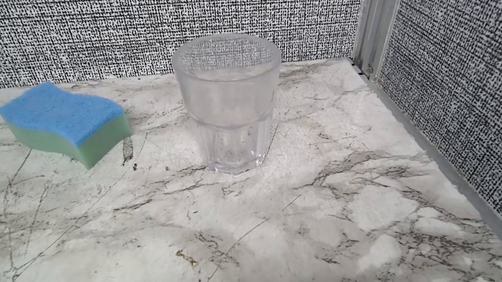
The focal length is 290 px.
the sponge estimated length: 114 millimetres.
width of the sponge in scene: 58 millimetres.
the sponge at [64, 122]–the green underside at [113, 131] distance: 41 millimetres.
